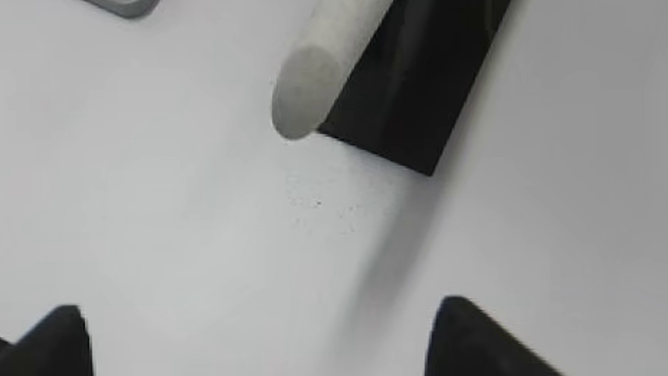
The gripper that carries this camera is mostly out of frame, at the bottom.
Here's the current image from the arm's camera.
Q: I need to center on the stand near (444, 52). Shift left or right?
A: Should be right.
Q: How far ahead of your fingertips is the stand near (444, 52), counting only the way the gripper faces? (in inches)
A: The stand near (444, 52) is 10.3 inches ahead.
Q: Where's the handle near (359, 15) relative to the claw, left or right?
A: Right, that's it.
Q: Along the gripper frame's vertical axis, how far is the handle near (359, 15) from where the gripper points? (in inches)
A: Shift 1.5 inches up.
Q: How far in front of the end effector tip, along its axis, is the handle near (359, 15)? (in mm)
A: That'd be 116 millimeters.
